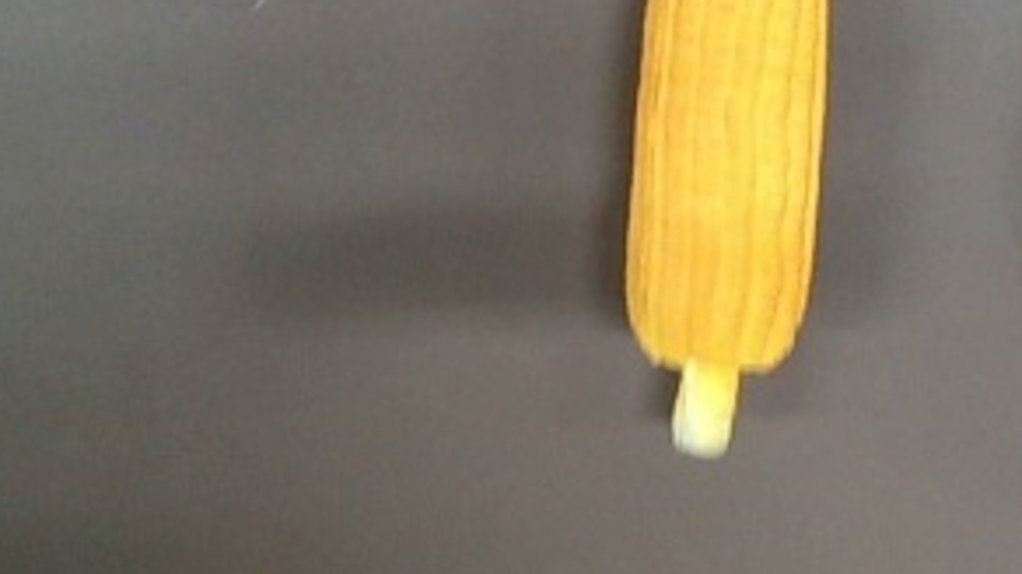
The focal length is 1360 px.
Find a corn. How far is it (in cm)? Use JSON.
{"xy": [722, 239], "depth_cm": 34.7}
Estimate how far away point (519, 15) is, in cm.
37.4
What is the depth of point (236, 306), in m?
0.40
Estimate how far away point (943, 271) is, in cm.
39.7
